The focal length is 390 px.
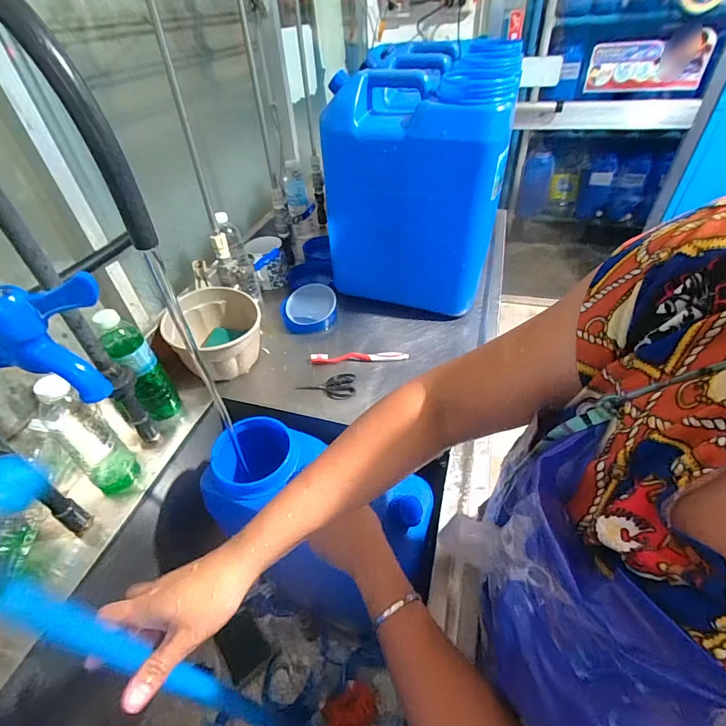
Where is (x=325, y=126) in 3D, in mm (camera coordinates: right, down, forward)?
(-63, -397, 654)

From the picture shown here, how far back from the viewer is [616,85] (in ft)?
5.25

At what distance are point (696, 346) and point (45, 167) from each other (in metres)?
0.81

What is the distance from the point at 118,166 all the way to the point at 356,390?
1.616 ft

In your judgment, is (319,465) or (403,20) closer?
(319,465)

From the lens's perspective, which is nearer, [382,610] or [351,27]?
[382,610]

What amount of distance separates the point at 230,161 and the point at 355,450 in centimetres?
103.8

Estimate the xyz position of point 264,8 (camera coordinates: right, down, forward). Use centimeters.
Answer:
(-24.1, -86.8, 95.4)

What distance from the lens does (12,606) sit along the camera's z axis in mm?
492

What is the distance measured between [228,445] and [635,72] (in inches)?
81.06

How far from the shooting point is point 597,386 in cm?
26.6

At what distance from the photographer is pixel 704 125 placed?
5.160 ft

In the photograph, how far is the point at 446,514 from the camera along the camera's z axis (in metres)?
0.56

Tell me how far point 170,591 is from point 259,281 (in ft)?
2.27

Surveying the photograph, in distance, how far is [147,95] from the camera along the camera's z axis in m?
0.91

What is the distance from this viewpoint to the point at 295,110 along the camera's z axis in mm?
1149

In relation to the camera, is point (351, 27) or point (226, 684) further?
point (351, 27)

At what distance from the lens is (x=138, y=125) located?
2.960ft

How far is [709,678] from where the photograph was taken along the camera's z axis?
0.15 metres

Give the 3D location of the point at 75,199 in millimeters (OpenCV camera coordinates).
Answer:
(-444, -252, 603)

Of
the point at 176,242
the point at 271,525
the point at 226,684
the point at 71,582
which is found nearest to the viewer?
the point at 271,525

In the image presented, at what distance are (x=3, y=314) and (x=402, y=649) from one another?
0.38m

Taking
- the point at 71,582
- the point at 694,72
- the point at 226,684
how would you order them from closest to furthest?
the point at 71,582 → the point at 226,684 → the point at 694,72
